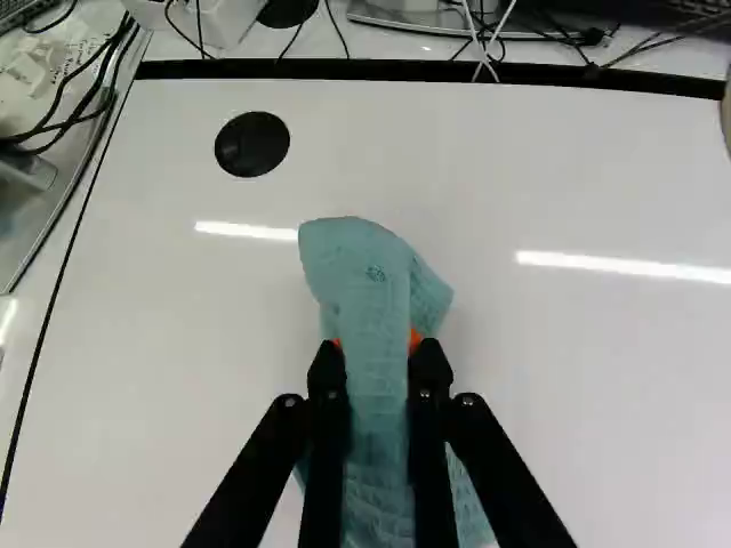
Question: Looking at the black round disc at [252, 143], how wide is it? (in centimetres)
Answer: About 8.9 cm

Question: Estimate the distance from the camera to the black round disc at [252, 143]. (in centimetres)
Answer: About 31.7 cm

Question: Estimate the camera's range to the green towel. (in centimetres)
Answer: About 12.2 cm

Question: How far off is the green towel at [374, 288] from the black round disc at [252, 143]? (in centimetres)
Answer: About 29.4 cm

